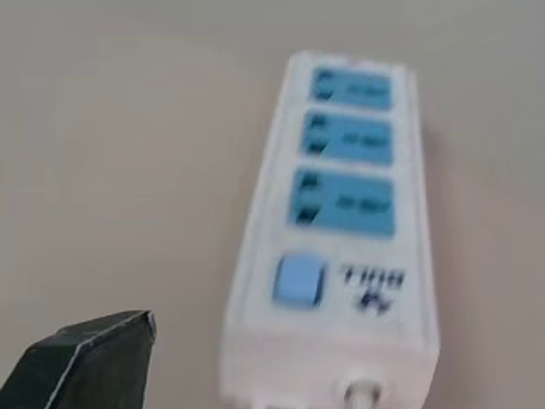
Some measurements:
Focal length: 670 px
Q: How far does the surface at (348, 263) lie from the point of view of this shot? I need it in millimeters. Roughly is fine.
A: 205 mm
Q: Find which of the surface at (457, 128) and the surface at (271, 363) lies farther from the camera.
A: the surface at (457, 128)
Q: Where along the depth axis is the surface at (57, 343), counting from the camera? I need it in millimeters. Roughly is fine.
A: 77 mm
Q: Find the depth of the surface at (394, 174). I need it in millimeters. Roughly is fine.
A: 249 mm
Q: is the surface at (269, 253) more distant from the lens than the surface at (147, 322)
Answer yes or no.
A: yes
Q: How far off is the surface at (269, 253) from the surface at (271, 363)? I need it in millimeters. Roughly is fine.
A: 35 mm
